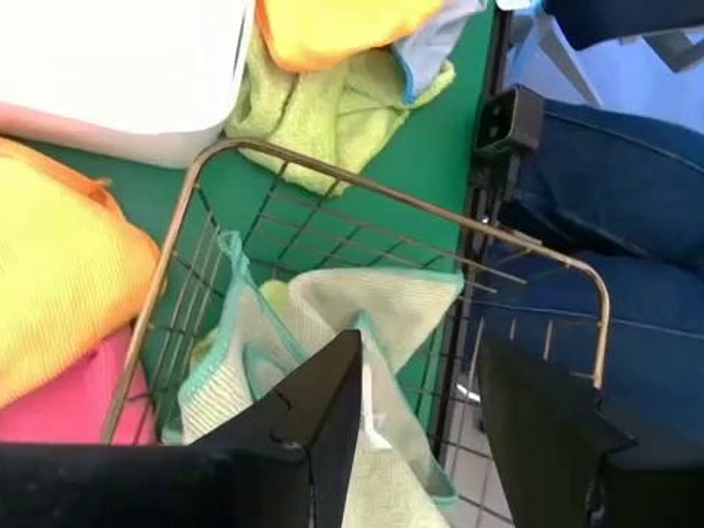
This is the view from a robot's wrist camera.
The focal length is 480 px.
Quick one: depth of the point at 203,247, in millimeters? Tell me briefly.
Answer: The camera sees the point at 203,247 at a depth of 303 millimeters.
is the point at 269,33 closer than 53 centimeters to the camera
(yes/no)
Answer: Yes.
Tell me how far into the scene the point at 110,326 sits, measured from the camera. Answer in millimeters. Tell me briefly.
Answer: In camera coordinates, the point at 110,326 has a depth of 247 millimeters.
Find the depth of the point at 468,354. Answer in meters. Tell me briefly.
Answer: The camera sees the point at 468,354 at a depth of 0.361 meters.
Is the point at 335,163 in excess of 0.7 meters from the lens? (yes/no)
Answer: No.
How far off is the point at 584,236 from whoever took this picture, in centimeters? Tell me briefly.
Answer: The range from the camera to the point at 584,236 is 62.8 centimeters.
